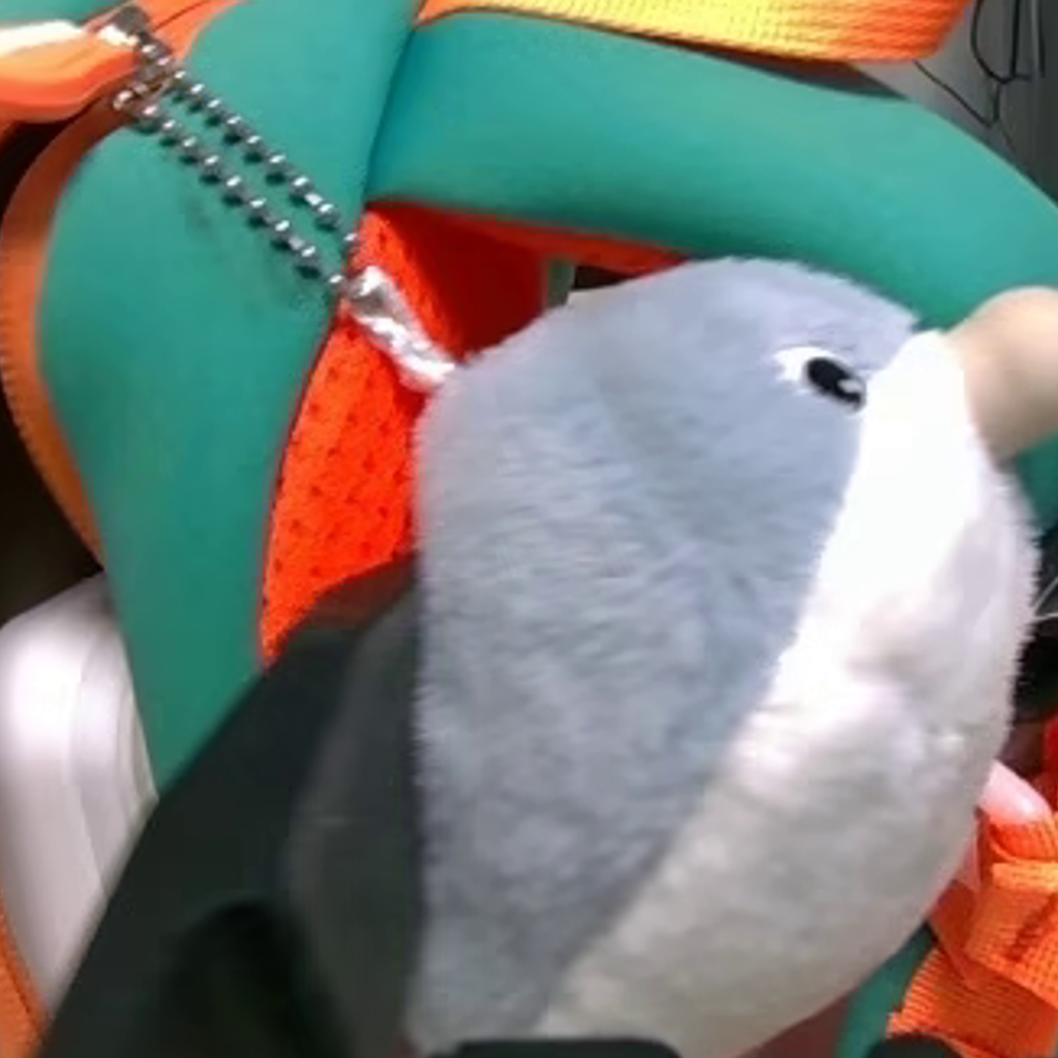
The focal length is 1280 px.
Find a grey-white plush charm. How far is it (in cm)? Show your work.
Pixel: (722, 517)
Opposite edges: (427, 645), (1010, 687)
Size in pixels = sqrt((1010 - 427)**2 + (687 - 645)**2) = 585 px
Physical size ~ 5.3 cm
Distance from the camera = focal length * physical size / size in pixels = 1280 * 5.3 / 585 = 11.6 cm
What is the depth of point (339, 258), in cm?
13.0
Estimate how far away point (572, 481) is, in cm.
11.3
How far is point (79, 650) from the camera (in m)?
0.143
